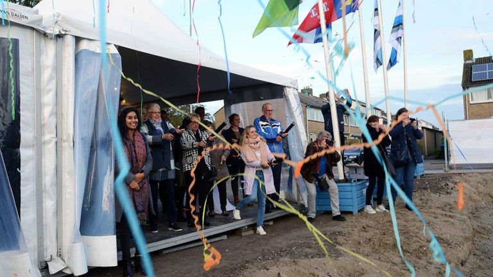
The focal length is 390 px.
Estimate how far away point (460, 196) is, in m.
1.916
